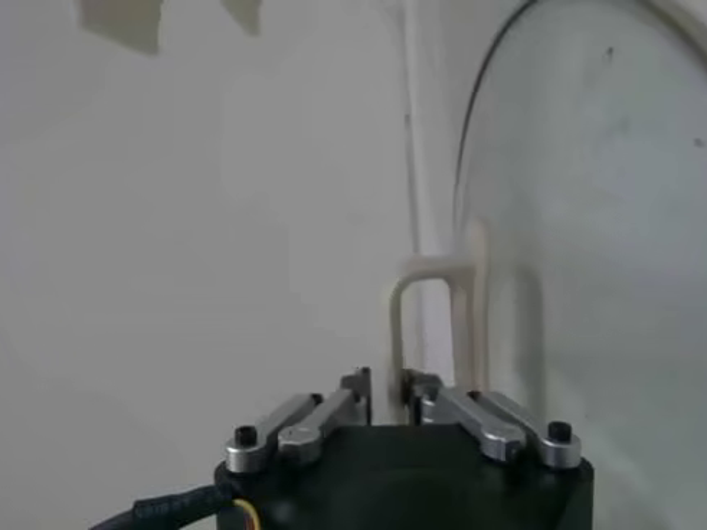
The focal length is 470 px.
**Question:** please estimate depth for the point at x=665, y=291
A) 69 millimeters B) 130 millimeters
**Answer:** B

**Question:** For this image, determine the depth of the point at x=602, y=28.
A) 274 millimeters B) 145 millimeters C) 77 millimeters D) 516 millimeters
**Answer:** B

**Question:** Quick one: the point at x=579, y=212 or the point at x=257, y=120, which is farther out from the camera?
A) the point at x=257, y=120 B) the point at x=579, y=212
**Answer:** A

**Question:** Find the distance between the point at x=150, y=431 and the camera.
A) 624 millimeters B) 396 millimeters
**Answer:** A

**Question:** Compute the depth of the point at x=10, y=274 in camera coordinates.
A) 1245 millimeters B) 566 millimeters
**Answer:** B

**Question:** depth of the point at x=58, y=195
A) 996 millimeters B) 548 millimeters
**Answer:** B

